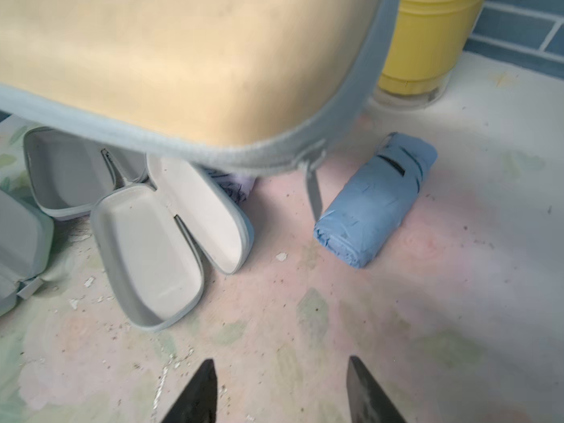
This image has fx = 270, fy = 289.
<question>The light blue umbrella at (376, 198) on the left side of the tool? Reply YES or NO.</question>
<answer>NO</answer>
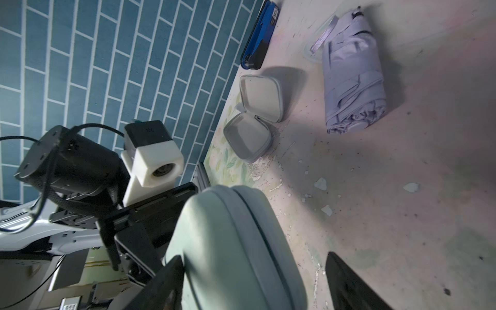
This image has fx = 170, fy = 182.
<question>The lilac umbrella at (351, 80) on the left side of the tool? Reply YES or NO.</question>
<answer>NO</answer>
